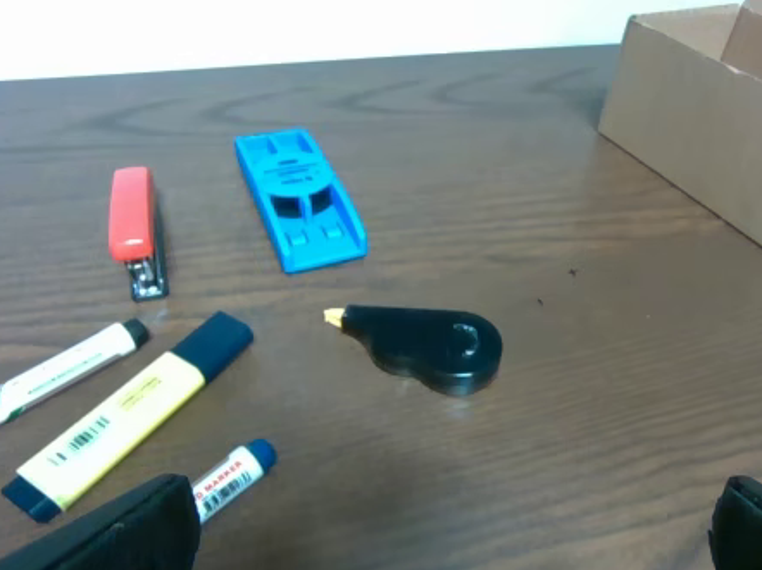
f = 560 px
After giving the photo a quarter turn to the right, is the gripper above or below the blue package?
Below.
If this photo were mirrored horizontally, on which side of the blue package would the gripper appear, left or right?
Left.
